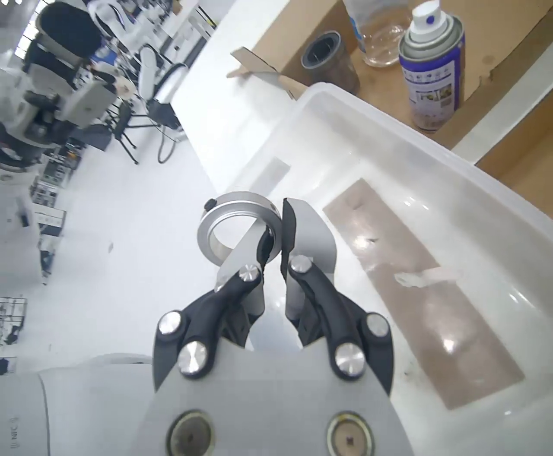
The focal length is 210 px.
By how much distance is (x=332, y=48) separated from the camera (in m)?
0.218

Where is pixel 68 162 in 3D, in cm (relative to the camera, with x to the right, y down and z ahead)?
(-424.2, -115.5, 391.7)

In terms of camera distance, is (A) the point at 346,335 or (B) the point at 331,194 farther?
(B) the point at 331,194

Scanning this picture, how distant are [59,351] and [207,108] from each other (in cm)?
389.6

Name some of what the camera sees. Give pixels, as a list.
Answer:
- clear plastic bin [432, 149]
- metal ring [242, 202]

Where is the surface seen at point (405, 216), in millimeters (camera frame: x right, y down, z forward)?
(127, -3, 201)

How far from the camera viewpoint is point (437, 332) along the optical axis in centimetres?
16.3

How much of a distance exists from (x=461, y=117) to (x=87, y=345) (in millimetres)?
3343

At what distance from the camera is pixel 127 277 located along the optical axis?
209.4cm

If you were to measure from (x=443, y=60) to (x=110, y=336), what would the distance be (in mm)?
2833

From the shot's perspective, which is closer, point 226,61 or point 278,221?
point 278,221

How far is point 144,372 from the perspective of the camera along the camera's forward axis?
1.215 feet

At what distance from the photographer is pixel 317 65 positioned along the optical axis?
227mm

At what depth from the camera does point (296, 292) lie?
3.38 inches

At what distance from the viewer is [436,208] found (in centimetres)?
18.5

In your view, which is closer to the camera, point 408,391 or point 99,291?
point 408,391

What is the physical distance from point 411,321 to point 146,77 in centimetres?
287.0

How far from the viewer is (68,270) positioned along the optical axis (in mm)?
2949
